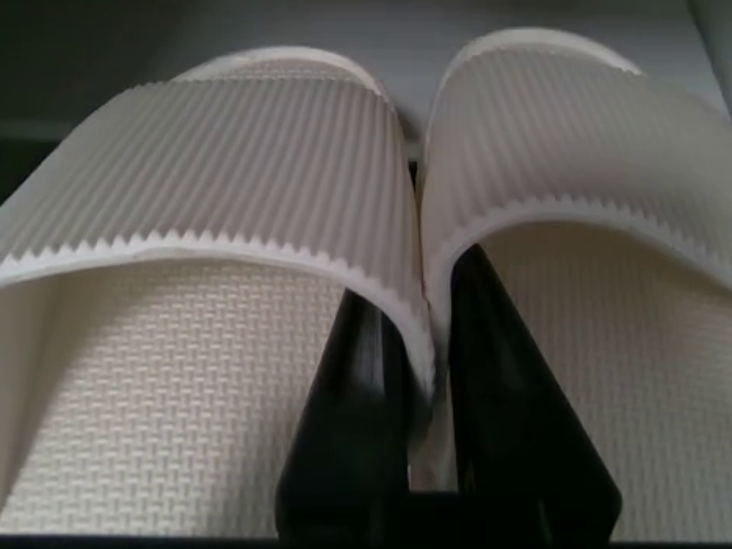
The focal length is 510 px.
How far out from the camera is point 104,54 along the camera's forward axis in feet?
0.80

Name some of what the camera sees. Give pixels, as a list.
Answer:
- white slippers [260,196]

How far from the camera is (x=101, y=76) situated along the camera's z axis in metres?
0.24

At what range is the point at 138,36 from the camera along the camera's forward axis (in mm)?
248

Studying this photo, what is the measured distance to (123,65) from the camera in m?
0.24

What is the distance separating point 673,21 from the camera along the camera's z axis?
260 millimetres

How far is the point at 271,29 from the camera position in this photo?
0.25 metres

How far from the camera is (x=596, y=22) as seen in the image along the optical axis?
259 mm

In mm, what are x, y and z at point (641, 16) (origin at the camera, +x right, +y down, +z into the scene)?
(145, -136, 263)

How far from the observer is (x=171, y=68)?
23.9cm
